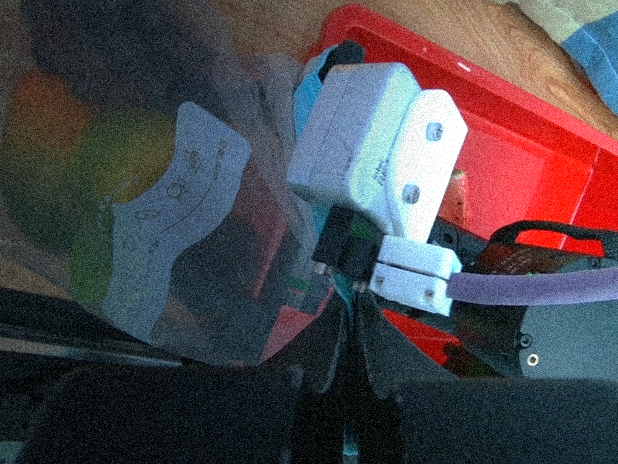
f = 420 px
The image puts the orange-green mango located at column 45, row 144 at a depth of 25.2 centimeters.
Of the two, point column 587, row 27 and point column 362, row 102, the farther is point column 587, row 27.
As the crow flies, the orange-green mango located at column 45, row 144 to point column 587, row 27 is 44.0 centimeters.
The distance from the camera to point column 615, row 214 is 46.1 centimeters.
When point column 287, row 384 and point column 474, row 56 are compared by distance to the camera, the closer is point column 287, row 384.
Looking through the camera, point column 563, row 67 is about 43.6 centimeters away.
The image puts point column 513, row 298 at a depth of 11.8 centimeters.
